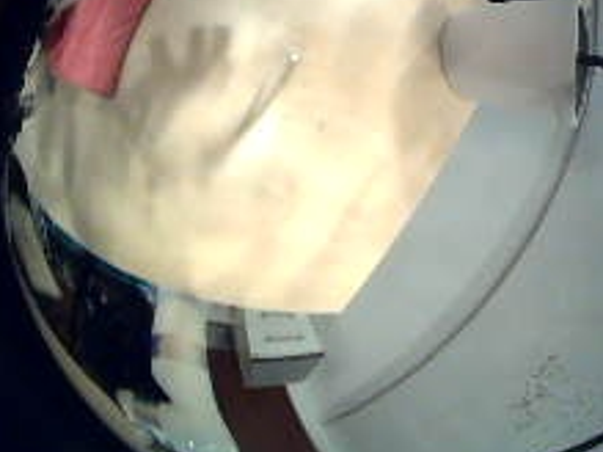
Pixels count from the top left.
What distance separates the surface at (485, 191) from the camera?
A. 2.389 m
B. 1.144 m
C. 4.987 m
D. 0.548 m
D.
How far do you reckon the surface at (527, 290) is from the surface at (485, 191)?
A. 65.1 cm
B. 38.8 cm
B.
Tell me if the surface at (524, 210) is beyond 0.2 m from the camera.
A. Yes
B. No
A.
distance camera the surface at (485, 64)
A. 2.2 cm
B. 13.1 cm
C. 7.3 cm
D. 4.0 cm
B.
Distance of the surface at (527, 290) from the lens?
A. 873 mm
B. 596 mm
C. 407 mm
C.
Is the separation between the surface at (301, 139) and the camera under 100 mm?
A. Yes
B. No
B.
